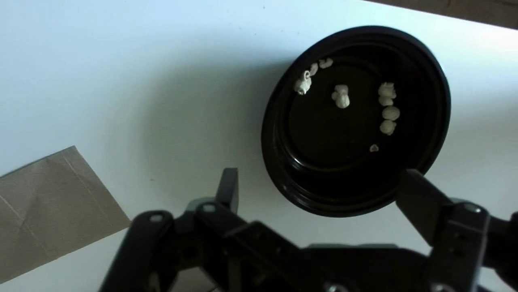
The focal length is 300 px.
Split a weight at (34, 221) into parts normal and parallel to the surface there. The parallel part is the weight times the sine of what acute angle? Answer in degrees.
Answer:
~1°.
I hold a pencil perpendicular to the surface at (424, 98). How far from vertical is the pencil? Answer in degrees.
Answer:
~73°.
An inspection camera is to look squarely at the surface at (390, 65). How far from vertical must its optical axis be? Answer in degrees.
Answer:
~66°.
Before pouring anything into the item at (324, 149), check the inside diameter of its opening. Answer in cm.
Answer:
~16.5 centimetres.
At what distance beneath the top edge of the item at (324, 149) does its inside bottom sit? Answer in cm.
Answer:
~5.1 centimetres.
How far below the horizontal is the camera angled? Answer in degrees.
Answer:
~67°.
